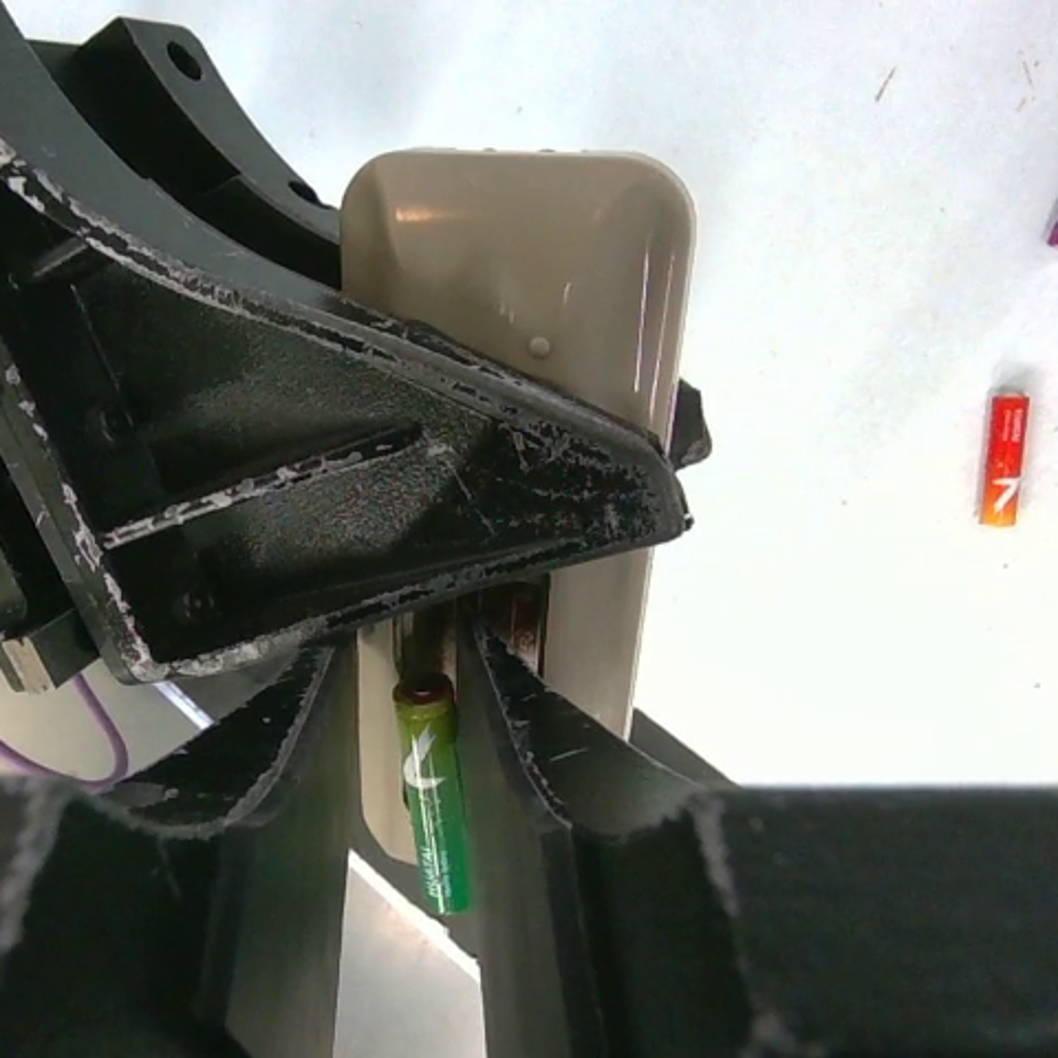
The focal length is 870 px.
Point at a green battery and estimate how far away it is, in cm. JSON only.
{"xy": [426, 706], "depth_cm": 13.8}
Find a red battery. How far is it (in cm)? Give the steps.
Position in the image: (1008, 406)
Edge pixels: (998, 526), (1011, 392)
Apparent span = sqrt((1011 - 998)^2 + (526 - 392)^2) = 135 px
Physical span ≈ 4.4 cm
Distance from the camera = focal length * physical span / apparent span = 870 * 4.4 / 135 = 28.4 cm
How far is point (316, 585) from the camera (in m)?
0.130
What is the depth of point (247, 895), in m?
0.051
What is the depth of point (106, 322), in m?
0.129
